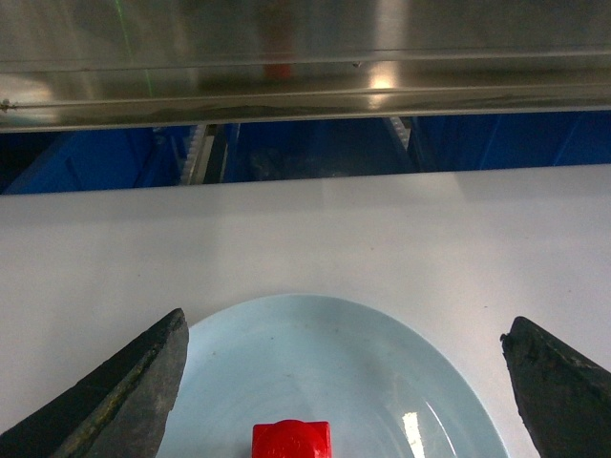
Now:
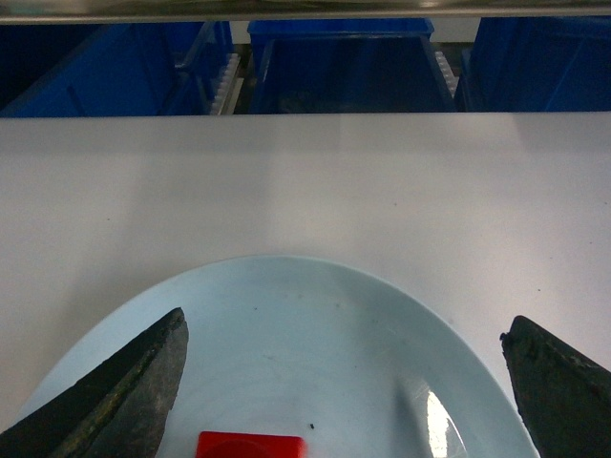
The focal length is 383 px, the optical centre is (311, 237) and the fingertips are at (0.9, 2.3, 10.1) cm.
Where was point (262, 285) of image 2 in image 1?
[275, 319]
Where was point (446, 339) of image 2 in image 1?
[423, 348]
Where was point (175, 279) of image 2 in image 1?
[209, 318]
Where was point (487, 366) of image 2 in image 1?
[456, 368]
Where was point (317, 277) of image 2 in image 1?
[319, 309]
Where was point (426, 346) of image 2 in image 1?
[408, 356]
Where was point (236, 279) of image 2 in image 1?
[255, 315]
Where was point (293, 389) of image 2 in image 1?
[309, 397]
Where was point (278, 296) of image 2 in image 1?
[289, 327]
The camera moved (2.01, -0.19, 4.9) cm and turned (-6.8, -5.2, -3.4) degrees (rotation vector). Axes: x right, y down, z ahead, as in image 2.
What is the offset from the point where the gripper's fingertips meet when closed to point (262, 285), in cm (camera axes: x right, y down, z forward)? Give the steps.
In image 1: (275, 319)
Lens distortion: small
Corrected for the turn = (275, 319) rotated by (6.8, 5.2, 3.4) degrees = (307, 271)
Shift in x = 307 − 262 = 45 px
Pixels from centre = 307 − 311 = -4 px
Depth = (focal length × move right − pixels from centre × move ahead) / shift = (383 × 2.01 − (-4) × 4.9) / 45 = (769.83 − (-19.6)) / 45 = 789.43 / 45 = 17.5 cm
Right of the camera = (x − centre x) × depth / focal length = (262 − 311) × 17.5 / 383 = -2.2 cm
Down from the camera = (y − centre y) × depth / focal length = (285 − 237) × 17.5 / 383 = 2.2 cm
Offset = (right, down, depth) − fingertips = (-2.2, 2.2, 17.5) − (0.9, 2.3, 10.1) = (-3.1, -0.1, 7.4) cm
Between the fingers? no
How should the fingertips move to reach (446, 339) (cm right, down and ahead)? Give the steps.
In image 1: (423, 348)
Lens distortion: small
Corrected for the turn = (423, 348) rotated by (6.8, 5.2, 3.4) degrees = (453, 310)
Shift in y = 310 − 339 = -29 px
Pixels from centre = 310 − 237 = 73 px
Depth = (focal length × move down − pixels from centre × move ahead) / shift = (383 × (-0.19) − 73 × 4.9) / (-29) = (-72.77 − 357.7) / (-29) = -430.47 / (-29) = 14.8 cm
Right of the camera = (x − centre x) × depth / focal length = (446 − 311) × 14.8 / 383 = 5.2 cm
Down from the camera = (y − centre y) × depth / focal length = (339 − 237) × 14.8 / 383 = 3.9 cm
Offset = (right, down, depth) − fingertips = (5.2, 3.9, 14.8) − (0.9, 2.3, 10.1) = (4.3, 1.6, 4.7) cm
Between the fingers? no
